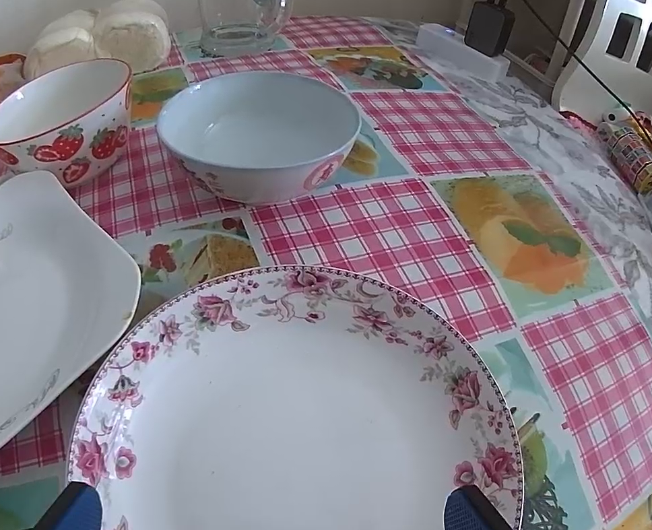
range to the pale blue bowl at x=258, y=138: 25.2 centimeters
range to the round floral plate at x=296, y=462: 15.2 centimeters
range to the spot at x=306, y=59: 40.0 centimeters
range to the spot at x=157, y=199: 24.7 centimeters
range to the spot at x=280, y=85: 25.9 centimeters
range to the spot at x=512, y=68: 50.6 centimeters
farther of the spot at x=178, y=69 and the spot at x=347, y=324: the spot at x=178, y=69
